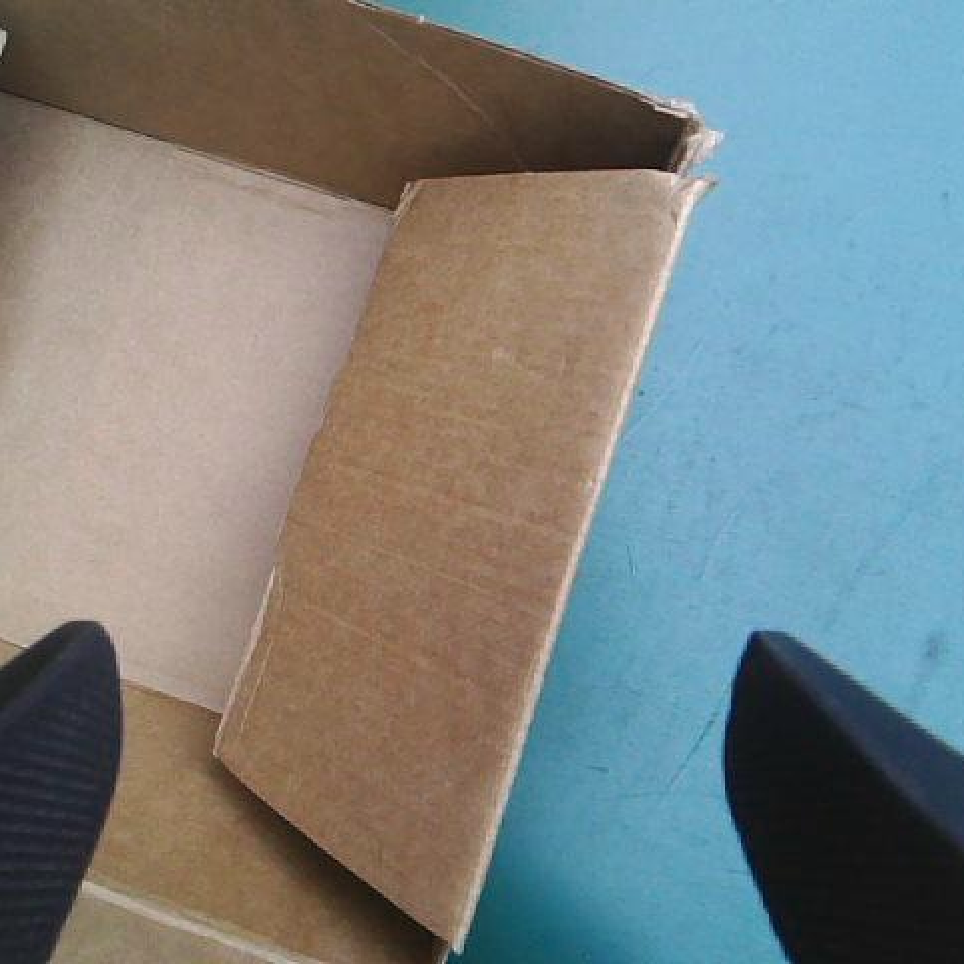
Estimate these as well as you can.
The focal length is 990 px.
Is the box at column 284, row 342 to the gripper's left or to its right?
Answer:
left
Would a 4 inches advance of the TCP along its approach vector fall short of the box at column 284, row 342?
Answer:
yes
